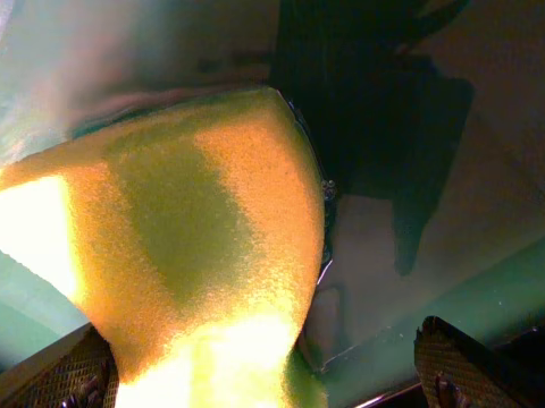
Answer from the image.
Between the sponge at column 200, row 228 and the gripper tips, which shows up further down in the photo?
the gripper tips
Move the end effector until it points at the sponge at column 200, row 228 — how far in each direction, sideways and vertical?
left by 13 mm, up by 34 mm
